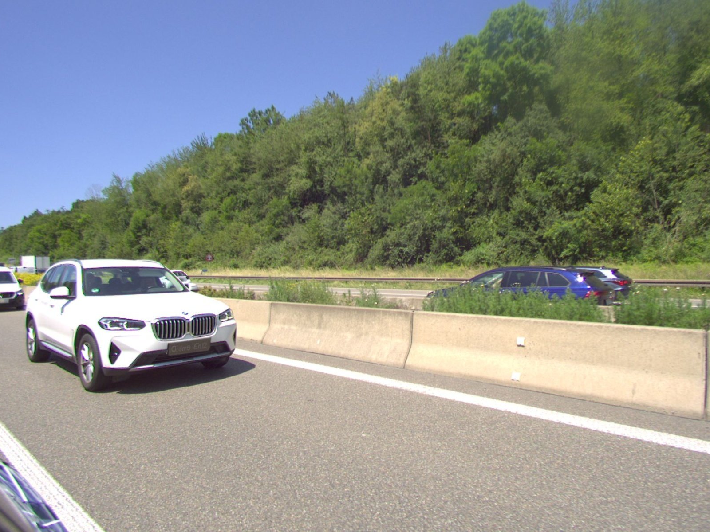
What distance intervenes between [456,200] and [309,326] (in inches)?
1208

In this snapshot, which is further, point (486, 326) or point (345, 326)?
point (345, 326)

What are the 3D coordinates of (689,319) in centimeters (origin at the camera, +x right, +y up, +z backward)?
(404, -63, -525)

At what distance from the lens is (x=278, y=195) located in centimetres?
6954

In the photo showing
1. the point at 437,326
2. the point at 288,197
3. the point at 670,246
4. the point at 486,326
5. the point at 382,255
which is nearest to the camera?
the point at 486,326

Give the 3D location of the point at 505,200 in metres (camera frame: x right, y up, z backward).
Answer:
(12.54, 5.36, -36.63)

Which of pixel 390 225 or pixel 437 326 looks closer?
pixel 437 326

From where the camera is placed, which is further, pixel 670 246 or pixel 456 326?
pixel 670 246

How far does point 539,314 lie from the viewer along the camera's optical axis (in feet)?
20.6

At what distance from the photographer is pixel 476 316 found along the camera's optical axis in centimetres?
589

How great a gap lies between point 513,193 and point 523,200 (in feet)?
9.08

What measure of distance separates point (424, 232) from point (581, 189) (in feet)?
43.7

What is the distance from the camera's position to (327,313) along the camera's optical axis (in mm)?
7786

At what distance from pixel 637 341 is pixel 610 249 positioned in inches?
1088

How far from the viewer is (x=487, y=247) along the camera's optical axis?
35535 mm

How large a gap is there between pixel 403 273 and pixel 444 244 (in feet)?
13.9

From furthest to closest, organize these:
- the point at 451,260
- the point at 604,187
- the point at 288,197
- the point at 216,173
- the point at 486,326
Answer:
the point at 216,173
the point at 288,197
the point at 451,260
the point at 604,187
the point at 486,326

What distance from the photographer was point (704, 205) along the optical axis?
83.7ft

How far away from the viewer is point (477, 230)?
127 feet

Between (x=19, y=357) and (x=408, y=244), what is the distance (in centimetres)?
3298

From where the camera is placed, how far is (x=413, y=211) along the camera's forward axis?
39253 millimetres

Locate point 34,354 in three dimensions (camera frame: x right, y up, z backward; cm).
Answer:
(-589, -159, -832)

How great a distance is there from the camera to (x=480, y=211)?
3925cm
